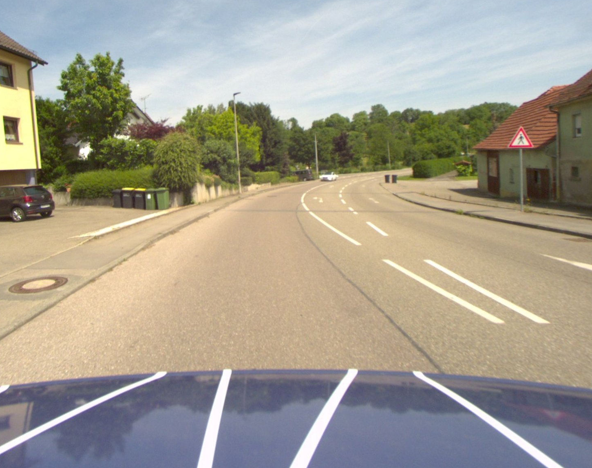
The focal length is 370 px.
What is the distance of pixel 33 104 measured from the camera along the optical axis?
16838mm

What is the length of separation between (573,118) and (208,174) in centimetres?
1979

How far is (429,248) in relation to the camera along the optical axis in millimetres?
9571

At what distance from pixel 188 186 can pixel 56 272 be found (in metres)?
12.6

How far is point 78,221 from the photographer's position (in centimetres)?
1354

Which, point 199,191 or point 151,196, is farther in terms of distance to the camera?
point 199,191

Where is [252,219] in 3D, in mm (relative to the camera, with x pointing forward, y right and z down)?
(15081, -1891, -623)

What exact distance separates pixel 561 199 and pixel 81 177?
25.5 m

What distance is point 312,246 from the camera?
31.3 ft

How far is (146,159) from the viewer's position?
1906 cm

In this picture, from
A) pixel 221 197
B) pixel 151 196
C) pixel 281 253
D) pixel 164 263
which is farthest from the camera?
pixel 221 197

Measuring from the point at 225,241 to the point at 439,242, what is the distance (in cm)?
550

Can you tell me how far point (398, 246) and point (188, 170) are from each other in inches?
455

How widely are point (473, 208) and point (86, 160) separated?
2099cm

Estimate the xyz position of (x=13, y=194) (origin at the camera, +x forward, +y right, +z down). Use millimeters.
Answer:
(12562, -10971, -1431)

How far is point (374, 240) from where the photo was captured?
34.2 feet

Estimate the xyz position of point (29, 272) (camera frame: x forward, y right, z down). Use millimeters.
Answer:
(6095, -4823, 733)

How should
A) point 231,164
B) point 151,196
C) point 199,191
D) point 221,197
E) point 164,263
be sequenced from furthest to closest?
point 231,164 → point 221,197 → point 199,191 → point 151,196 → point 164,263

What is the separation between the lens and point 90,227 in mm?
11872

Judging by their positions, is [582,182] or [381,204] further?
[381,204]

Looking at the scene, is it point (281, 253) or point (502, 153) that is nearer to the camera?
point (281, 253)

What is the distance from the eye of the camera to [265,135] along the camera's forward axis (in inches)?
1767

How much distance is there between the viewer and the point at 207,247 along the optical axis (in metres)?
8.95
